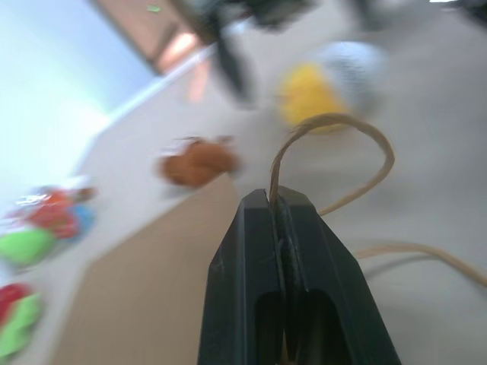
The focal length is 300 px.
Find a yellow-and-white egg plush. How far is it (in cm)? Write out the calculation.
Position in the image: (337, 80)
Edge pixels: (280, 89), (380, 73)
Apparent size = √((380 − 280)² + (89 − 73)²) = 101 px
Actual size ≈ 8.6 cm
Depth = focal length × actual size ÷ apparent size = 300 × 8.6 ÷ 101 = 25.5 cm
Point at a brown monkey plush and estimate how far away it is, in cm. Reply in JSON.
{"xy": [196, 160], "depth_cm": 32.7}
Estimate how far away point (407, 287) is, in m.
0.163
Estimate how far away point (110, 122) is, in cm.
84.7
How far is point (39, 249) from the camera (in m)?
0.486
